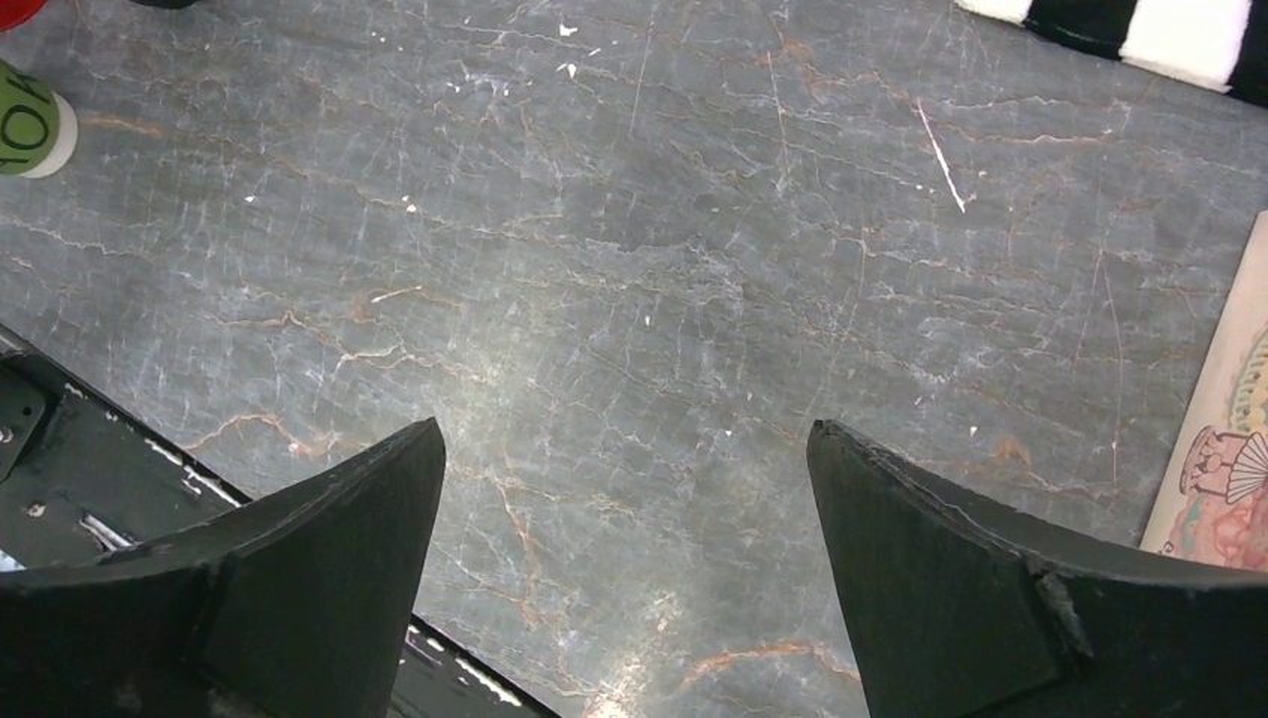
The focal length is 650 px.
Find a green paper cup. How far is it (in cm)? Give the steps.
Location: (38, 115)
Opposite edges: (38, 83), (38, 177)
Span in the image = 177 − 83 = 94 px
Actual span ≈ 5.9 cm
Depth = focal length × actual span ÷ span in the image = 650 × 5.9 ÷ 94 = 40.8 cm
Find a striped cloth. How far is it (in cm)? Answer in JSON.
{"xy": [1195, 41], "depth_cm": 34.0}
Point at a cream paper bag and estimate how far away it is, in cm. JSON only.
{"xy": [1208, 519], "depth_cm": 30.4}
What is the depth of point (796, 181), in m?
0.371
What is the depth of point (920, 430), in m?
0.358
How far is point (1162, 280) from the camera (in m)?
0.345
